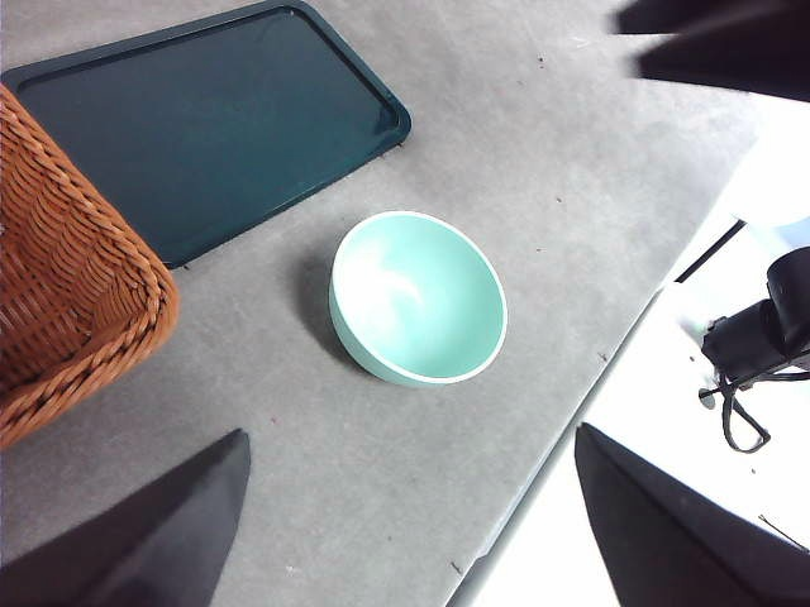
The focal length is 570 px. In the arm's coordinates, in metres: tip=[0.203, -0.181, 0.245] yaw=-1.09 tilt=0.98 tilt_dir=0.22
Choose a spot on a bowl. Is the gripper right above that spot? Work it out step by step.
Bowl: at (418, 296)
Spot straight below the gripper: (260, 581)
Gap right in the picture ≈ 0.087 m
Gap up in the picture ≈ 0.196 m
Picture right, in the arm's axes = (cos(yaw), sin(yaw)) = (cos(-1.09), sin(-1.09)) = (0.462, -0.887)
Picture up, in the arm's axes = (-sin(yaw), cos(yaw)) = (0.887, 0.462)
Move = gap right * picture right + gap up * picture up = 0.087 * (0.462, -0.887) + 0.196 * (0.887, 0.462) = (0.214, 0.013) m
Goal = tip + move = (0.203, -0.181) + (0.214, 0.013) = (0.417, -0.168) m
Length of the move = sqrt(0.214^2 + 0.013^2) = 0.214 m
Lined up (within 0.02 m)? 0.214 >= 0.02, so no
